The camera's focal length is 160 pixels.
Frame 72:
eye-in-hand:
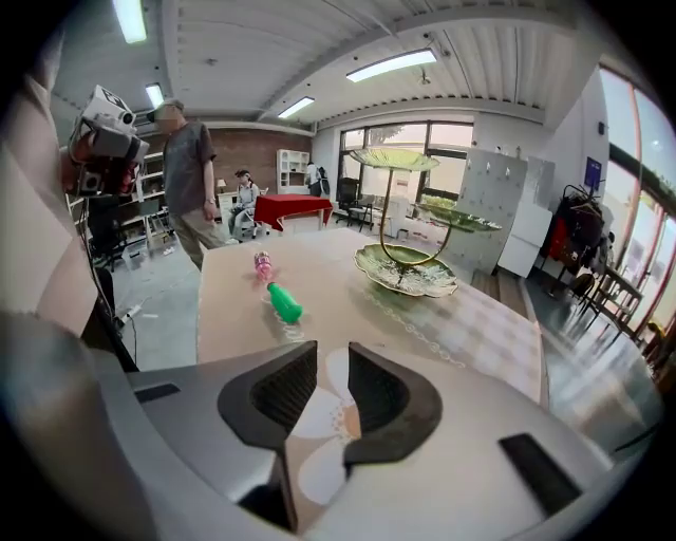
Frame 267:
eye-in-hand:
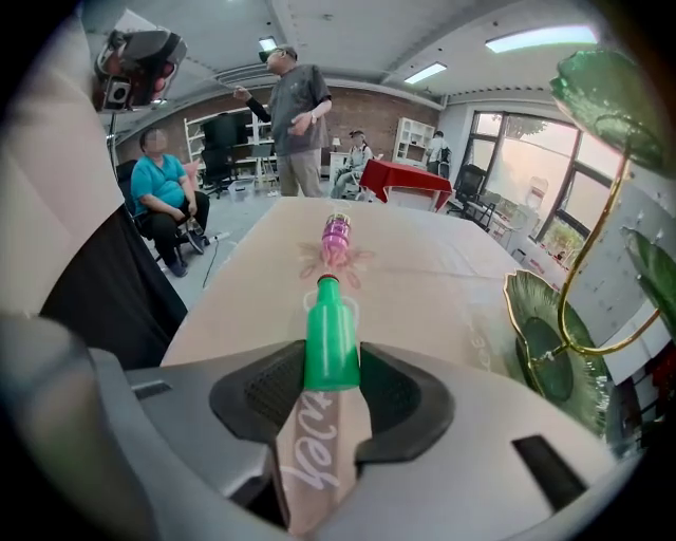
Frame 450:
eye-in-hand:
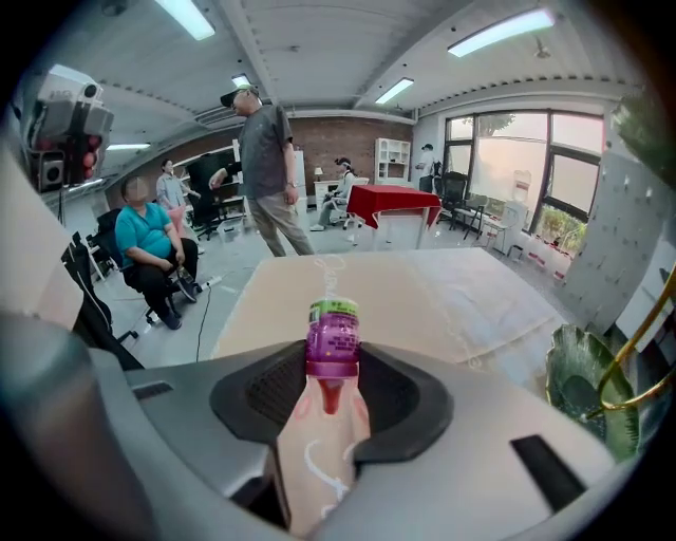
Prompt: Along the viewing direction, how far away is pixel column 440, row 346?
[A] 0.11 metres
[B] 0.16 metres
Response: [B] 0.16 metres

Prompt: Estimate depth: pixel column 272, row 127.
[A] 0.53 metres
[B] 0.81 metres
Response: [B] 0.81 metres

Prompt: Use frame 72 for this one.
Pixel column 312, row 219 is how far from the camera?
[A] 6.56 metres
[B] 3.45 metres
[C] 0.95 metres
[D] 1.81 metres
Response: [D] 1.81 metres

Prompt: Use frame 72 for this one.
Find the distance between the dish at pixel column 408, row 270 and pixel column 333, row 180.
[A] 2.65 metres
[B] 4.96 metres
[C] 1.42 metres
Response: [B] 4.96 metres

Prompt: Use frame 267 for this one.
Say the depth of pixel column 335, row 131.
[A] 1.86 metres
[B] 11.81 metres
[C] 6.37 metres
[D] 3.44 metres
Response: [D] 3.44 metres

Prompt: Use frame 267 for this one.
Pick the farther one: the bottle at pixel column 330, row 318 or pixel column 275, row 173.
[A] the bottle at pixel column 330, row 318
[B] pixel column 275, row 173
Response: [B] pixel column 275, row 173

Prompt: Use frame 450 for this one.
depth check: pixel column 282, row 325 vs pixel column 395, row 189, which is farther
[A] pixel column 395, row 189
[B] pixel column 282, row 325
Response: [A] pixel column 395, row 189

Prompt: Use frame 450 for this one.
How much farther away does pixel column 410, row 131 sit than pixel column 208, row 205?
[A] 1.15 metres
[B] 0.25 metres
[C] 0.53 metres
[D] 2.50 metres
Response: [C] 0.53 metres

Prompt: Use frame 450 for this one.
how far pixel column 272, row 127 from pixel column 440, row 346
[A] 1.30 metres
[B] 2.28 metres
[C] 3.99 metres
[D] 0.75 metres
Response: [A] 1.30 metres

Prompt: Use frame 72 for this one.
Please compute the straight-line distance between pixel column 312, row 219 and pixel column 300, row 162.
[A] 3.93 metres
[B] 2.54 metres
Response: [A] 3.93 metres

